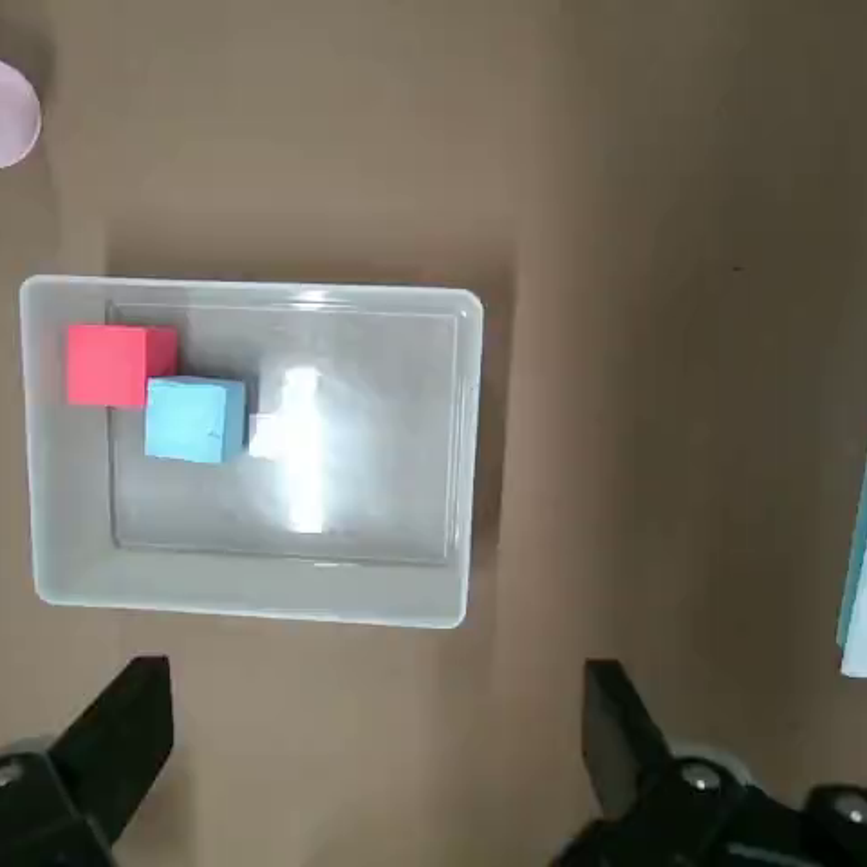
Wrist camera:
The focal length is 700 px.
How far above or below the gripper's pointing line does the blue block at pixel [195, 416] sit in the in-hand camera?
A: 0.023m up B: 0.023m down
A
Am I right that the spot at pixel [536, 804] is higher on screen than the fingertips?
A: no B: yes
A
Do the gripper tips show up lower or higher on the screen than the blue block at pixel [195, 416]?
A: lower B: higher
A
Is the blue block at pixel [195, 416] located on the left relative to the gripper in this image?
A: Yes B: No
A
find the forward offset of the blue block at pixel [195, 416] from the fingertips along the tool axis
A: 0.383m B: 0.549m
A
